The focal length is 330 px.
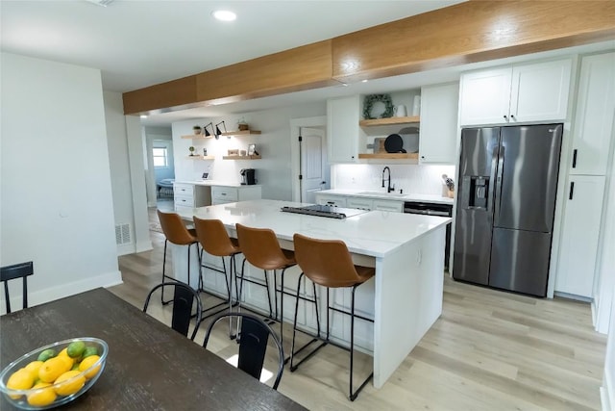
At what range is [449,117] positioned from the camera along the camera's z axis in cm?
407

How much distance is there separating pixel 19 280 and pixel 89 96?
1930mm

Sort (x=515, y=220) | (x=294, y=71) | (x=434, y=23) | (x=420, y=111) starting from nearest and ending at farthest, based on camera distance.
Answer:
(x=434, y=23)
(x=294, y=71)
(x=515, y=220)
(x=420, y=111)

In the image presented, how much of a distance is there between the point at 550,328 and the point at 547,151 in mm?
1625

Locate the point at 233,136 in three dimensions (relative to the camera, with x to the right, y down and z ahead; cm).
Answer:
(-160, -150, 714)

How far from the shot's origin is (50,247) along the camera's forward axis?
329 centimetres

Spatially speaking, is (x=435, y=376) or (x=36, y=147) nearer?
(x=435, y=376)

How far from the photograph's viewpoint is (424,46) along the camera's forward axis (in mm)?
2201

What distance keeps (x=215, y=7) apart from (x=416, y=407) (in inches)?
107

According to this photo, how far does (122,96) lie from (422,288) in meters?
4.65

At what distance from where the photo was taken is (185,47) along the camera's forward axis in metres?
2.77

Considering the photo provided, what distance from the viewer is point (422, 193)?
4758 mm

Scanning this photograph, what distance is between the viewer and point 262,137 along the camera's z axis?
6656 millimetres

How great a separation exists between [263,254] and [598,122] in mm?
3300

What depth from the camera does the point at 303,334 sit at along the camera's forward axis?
2.67 meters

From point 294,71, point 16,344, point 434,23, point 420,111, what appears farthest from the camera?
point 420,111

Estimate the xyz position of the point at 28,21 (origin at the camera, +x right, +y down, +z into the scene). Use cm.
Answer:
(-193, -127, 227)

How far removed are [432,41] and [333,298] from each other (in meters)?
1.92

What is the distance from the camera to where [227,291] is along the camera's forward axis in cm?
330

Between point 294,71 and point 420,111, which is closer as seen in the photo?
point 294,71

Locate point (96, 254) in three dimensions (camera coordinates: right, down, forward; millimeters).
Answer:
(-2329, 541, 3631)

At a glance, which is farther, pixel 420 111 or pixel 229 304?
pixel 420 111

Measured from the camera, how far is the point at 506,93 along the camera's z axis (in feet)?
11.1
